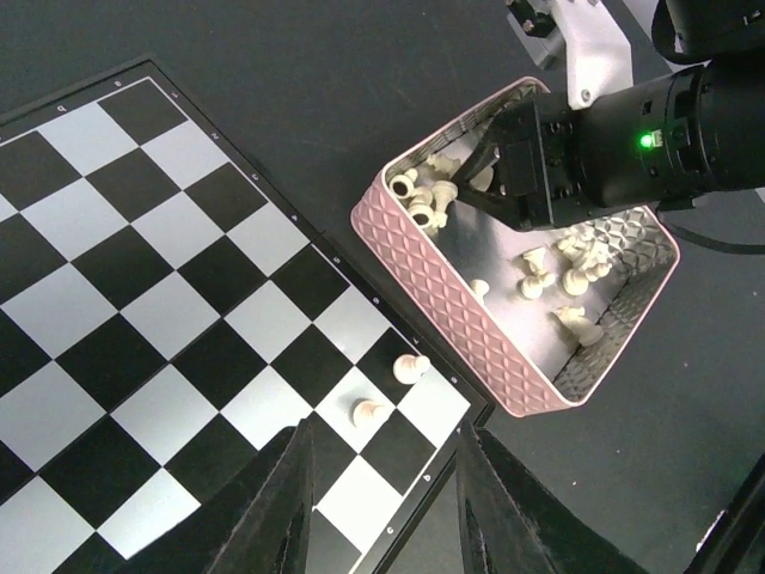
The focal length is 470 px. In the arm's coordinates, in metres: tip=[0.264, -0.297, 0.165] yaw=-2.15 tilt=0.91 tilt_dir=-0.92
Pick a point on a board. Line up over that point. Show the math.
Board: pixel (182, 319)
Going straight down, the gripper lands at: (268, 469)
Offset right in the image: about -0.048 m
Offset up in the image: about 0.066 m
Image right, in the arm's axes = (cos(yaw), sin(yaw)) = (cos(-2.15), sin(-2.15)) = (-0.547, -0.837)
Image up, in the arm's axes = (-sin(yaw), cos(yaw)) = (0.837, -0.547)
Move = offset right * image right + offset up * image up = -0.048 * (-0.547, -0.837) + 0.066 * (0.837, -0.547) = (0.081, 0.004) m
New position = tip + move = (0.264, -0.297) + (0.081, 0.004) = (0.345, -0.293) m
Length of the move = sqrt(0.081^2 + 0.004^2) = 0.081 m
Lined up before the move (within 0.02 m)? 0.081 >= 0.02, so no
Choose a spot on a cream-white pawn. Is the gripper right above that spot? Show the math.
Cream-white pawn: pixel (571, 317)
Going straight down, the gripper lands at: (268, 469)
Offset right in the image: about 0.191 m
Offset up in the image: about 0.100 m
Image right, in the arm's axes = (cos(yaw), sin(yaw)) = (cos(-2.15), sin(-2.15)) = (-0.547, -0.837)
Image up, in the arm's axes = (-sin(yaw), cos(yaw)) = (0.837, -0.547)
Move = offset right * image right + offset up * image up = 0.191 * (-0.547, -0.837) + 0.100 * (0.837, -0.547) = (-0.021, -0.215) m
New position = tip + move = (0.264, -0.297) + (-0.021, -0.215) = (0.243, -0.512) m
Length of the move = sqrt((-0.021)^2 + (-0.215)^2) = 0.216 m
Lined up (within 0.02 m)? 0.216 >= 0.02, so no
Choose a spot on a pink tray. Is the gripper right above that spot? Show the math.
Pink tray: pixel (647, 254)
Going straight down, the gripper lands at: (268, 469)
Offset right in the image: about 0.259 m
Offset up in the image: about 0.155 m
Image right, in the arm's axes = (cos(yaw), sin(yaw)) = (cos(-2.15), sin(-2.15)) = (-0.547, -0.837)
Image up, in the arm's axes = (-sin(yaw), cos(yaw)) = (0.837, -0.547)
Move = offset right * image right + offset up * image up = 0.259 * (-0.547, -0.837) + 0.155 * (0.837, -0.547) = (-0.012, -0.302) m
New position = tip + move = (0.264, -0.297) + (-0.012, -0.302) = (0.252, -0.599) m
Length of the move = sqrt((-0.012)^2 + (-0.302)^2) = 0.302 m
Lined up (within 0.02 m)? 0.302 >= 0.02, so no
